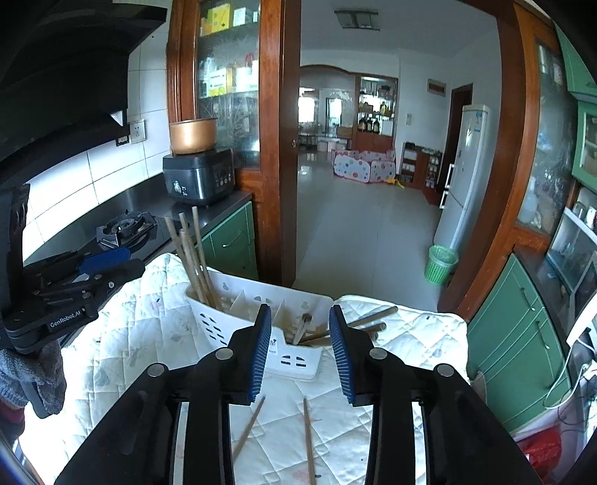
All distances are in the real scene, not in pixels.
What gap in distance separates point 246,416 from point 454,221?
199.4 centimetres

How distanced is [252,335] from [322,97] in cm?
520.3

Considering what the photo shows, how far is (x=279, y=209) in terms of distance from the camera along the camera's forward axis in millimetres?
1113

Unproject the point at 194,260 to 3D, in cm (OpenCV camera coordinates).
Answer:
(-14.4, 1.0, 30.0)

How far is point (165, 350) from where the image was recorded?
351 millimetres

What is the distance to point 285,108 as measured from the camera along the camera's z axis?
0.896 meters

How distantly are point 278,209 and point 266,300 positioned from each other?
2.779 ft

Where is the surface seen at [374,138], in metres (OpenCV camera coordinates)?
(1.521, -2.282, 3.968)

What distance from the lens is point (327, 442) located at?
0.791 ft

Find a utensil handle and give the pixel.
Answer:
(303, 325)

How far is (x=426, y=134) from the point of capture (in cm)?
322.5

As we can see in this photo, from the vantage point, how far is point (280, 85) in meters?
0.778

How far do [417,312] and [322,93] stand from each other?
5.008 m

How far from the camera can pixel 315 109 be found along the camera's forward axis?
166.68 inches

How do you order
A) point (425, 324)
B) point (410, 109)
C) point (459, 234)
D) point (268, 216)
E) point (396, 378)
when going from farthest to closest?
point (410, 109) → point (459, 234) → point (268, 216) → point (425, 324) → point (396, 378)

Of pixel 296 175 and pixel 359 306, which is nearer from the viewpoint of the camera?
pixel 359 306

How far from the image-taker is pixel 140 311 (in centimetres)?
41.8

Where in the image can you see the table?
[142,347]

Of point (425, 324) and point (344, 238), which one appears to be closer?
point (425, 324)
